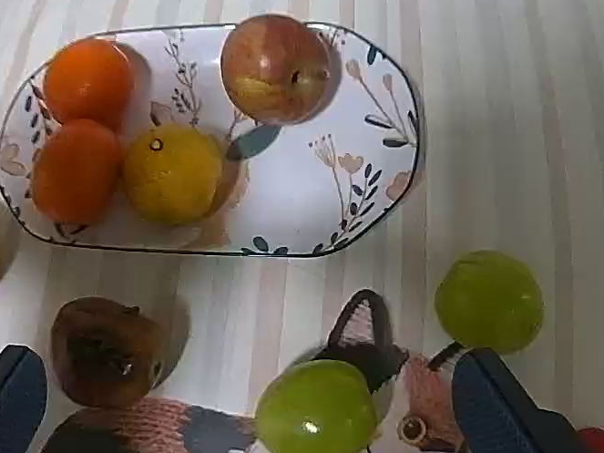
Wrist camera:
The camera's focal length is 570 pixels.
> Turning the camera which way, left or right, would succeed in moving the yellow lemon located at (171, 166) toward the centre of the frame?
left
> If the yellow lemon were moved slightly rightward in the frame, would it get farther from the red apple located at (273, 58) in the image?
no
